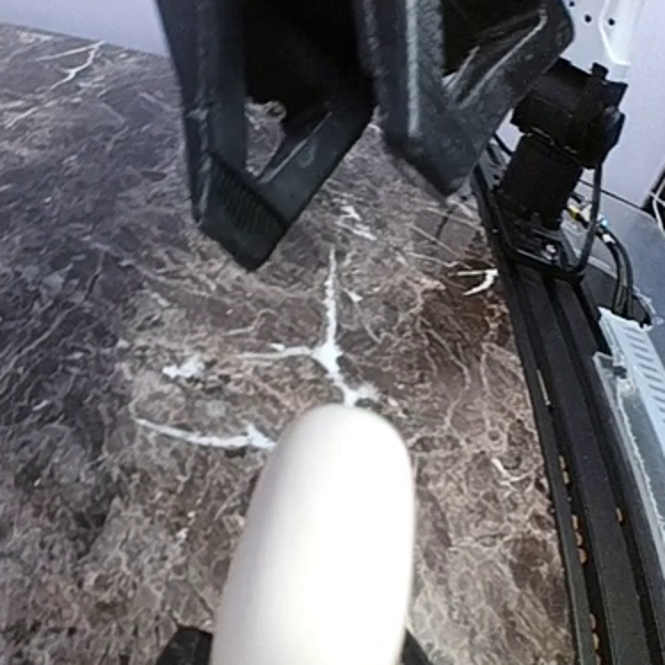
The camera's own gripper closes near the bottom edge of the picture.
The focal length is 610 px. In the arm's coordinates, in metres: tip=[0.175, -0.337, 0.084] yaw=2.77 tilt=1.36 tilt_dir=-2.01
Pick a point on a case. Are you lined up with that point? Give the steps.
Case: pixel (319, 571)
Where the gripper would land if lowered vertically: (291, 646)
Error right in the image ≈ -0.008 m (as if seen from straight overhead; perspective puts the point's pixel right of the landing spot)
Error up in the image ≈ -0.006 m (as if seen from straight overhead; perspective puts the point's pixel above the landing spot)
Image right, in the arm's axes = (cos(yaw), sin(yaw)) = (cos(2.77), sin(2.77)) = (-0.932, 0.363)
Image up, in the arm's axes = (-sin(yaw), cos(yaw)) = (-0.363, -0.932)
Move = error right * image right + error up * image up = -0.008 * (-0.932, 0.363) + (-0.006) * (-0.363, -0.932) = (0.010, 0.003) m
Goal = tip + move = (0.175, -0.337) + (0.010, 0.003) = (0.185, -0.334) m
Distance to move = sqrt(0.010^2 + 0.003^2) = 0.010 m
Lined up (within 0.02 m)? 0.010 < 0.02, so yes
